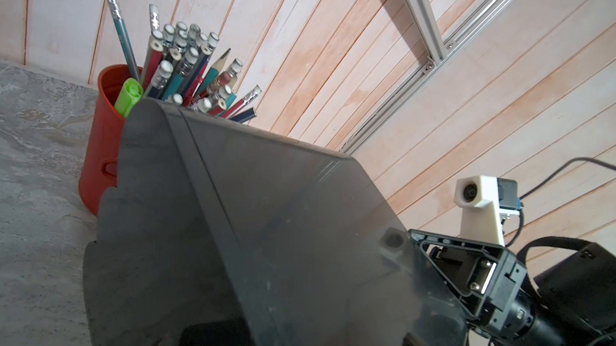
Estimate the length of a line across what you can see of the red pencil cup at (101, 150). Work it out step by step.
Physical size ~ 12.7 cm
Edges: (93, 213), (113, 65)
Size in pixels = sqrt((113 - 93)**2 + (213 - 65)**2) = 149 px
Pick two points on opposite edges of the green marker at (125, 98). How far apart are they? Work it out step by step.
Physical size ~ 2.6 cm
Edges: (117, 111), (138, 81)
Size in pixels = sqrt((138 - 117)**2 + (111 - 81)**2) = 37 px
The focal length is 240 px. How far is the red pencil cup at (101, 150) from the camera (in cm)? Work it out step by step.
Distance = focal length * physical size / size in pixels = 240 * 12.7 / 149 = 20.5 cm
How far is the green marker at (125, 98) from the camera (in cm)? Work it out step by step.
Distance = focal length * physical size / size in pixels = 240 * 2.6 / 37 = 16.9 cm
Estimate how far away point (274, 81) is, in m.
0.496
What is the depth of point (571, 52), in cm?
52.0
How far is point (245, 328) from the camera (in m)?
0.070
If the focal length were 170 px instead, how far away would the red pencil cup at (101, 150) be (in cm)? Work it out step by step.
Distance = focal length * physical size / size in pixels = 170 * 12.7 / 149 = 14.5 cm
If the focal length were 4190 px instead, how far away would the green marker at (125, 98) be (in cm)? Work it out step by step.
Distance = focal length * physical size / size in pixels = 4190 * 2.6 / 37 = 294.4 cm
